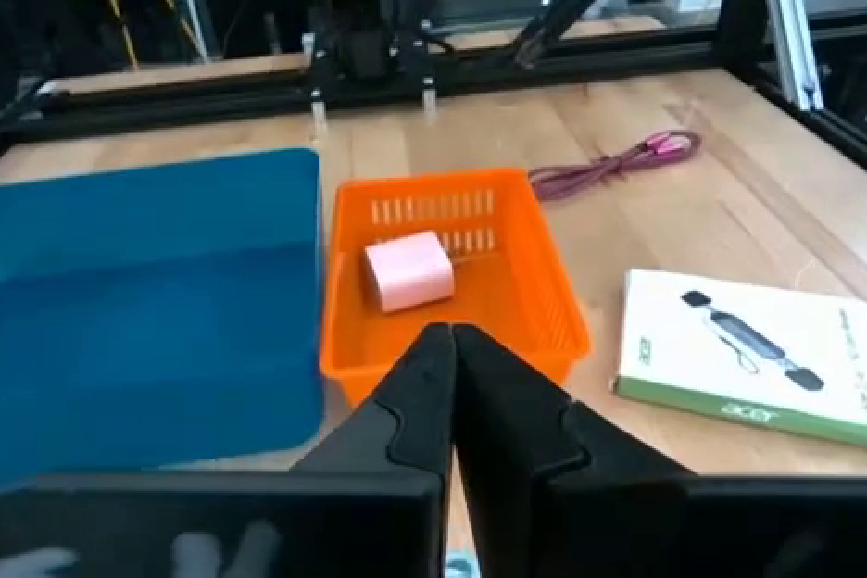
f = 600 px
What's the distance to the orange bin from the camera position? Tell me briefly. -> Close to 33.9 centimeters.
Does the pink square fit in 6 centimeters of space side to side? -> yep
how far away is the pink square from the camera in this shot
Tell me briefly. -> It's 34.1 centimeters away.
